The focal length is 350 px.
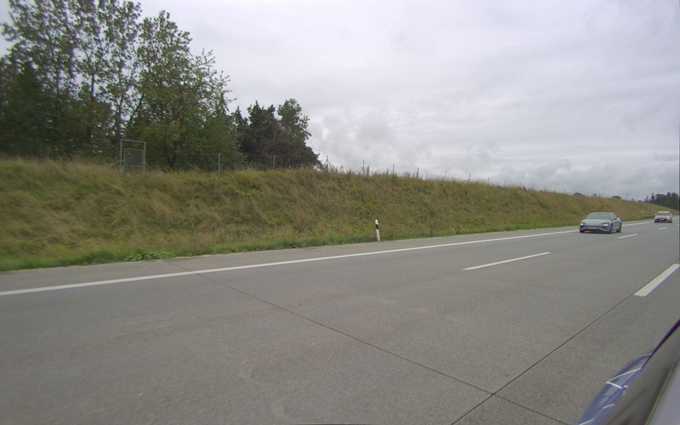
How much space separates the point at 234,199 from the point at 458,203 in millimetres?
22388

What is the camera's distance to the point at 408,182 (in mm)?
31485

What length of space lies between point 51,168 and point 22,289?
11.5 meters

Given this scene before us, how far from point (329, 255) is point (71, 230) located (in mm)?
9833

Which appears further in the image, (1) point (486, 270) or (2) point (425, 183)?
(2) point (425, 183)

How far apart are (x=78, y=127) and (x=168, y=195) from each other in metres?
13.1

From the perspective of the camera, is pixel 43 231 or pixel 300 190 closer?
pixel 43 231

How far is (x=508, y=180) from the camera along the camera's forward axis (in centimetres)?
4758

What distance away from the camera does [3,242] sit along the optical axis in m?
11.6

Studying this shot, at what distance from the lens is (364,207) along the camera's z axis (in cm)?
2436

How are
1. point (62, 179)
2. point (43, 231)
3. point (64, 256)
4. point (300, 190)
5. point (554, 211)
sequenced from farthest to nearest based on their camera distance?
point (554, 211)
point (300, 190)
point (62, 179)
point (43, 231)
point (64, 256)

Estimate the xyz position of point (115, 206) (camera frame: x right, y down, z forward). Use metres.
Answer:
(-9.68, -0.07, 15.46)

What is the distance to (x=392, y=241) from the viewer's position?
54.4 feet

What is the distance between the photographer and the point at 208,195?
18.6 metres

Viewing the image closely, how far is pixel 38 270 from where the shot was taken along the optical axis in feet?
27.9

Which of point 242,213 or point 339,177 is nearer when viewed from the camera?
point 242,213

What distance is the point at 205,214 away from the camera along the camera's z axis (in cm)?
1729

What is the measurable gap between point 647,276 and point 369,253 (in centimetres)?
718

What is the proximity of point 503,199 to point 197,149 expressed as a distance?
33.8 metres

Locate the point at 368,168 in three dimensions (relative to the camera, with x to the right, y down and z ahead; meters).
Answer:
(2.82, -3.28, 29.86)

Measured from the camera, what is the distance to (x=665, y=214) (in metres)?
51.5

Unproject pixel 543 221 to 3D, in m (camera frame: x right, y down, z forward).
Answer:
(23.54, 1.40, 39.76)

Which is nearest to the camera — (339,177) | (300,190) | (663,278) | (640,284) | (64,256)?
(640,284)
